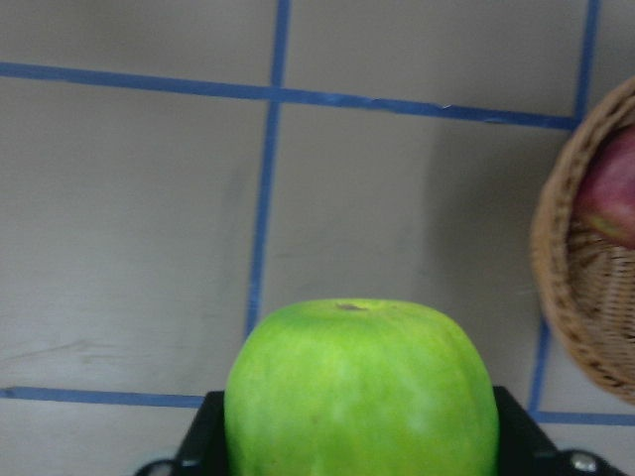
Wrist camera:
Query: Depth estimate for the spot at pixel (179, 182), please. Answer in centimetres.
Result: around 34.3 cm
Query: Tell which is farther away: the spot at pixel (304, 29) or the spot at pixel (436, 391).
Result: the spot at pixel (304, 29)
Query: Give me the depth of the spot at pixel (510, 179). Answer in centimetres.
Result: around 35.9 cm
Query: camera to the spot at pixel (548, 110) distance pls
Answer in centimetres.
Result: around 35.5 cm
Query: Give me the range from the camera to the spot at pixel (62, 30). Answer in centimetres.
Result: around 32.6 cm
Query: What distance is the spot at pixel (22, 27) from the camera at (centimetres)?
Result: around 32.4 cm
